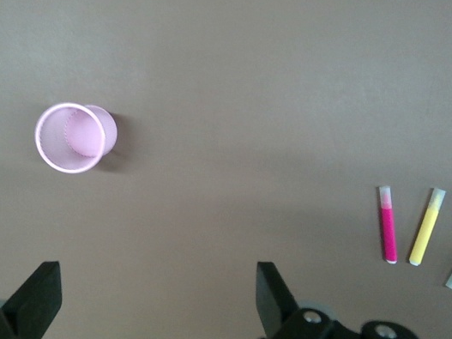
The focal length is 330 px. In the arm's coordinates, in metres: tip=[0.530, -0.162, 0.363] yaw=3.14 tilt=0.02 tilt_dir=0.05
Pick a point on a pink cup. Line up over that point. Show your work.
Pink cup: at (75, 134)
Going straight down, the gripper lands at: (177, 175)
Offset right in the image ≈ -0.156 m
Offset up in the image ≈ 0.070 m
Image right, in the arm's axes = (cos(yaw), sin(yaw)) = (cos(3.14), sin(3.14)) = (-1.000, 0.002)
Image up, in the arm's axes = (-sin(yaw), cos(yaw)) = (-0.002, -1.000)
Move = offset right × image right + offset up × image up = -0.156 × (-1.000, 0.002) + 0.070 × (-0.002, -1.000) = (0.156, -0.070) m
Target = tip + move = (0.530, -0.162) + (0.156, -0.070) = (0.686, -0.232) m
Length of the move = √(0.156² + (-0.070)²) = 0.171 m
Lined up already (within 0.02 m)? 0.171 ≥ 0.02, so no
